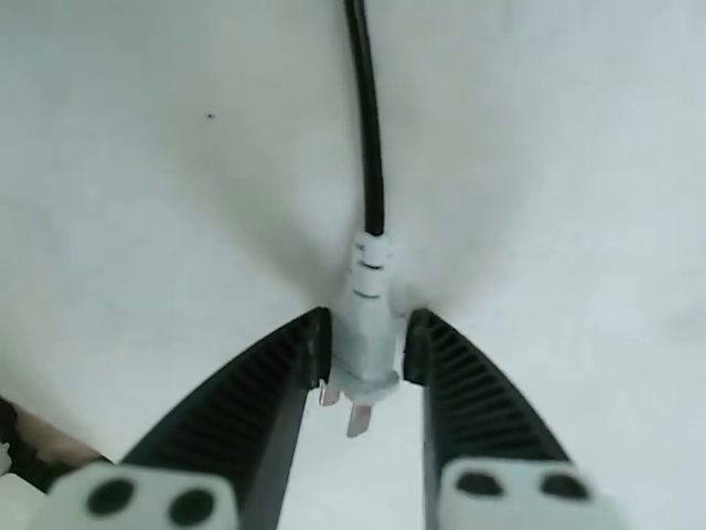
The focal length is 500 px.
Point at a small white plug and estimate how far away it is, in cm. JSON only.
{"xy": [364, 374], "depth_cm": 12.3}
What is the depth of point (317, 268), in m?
0.12
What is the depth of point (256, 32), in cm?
9.3
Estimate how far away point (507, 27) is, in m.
0.09
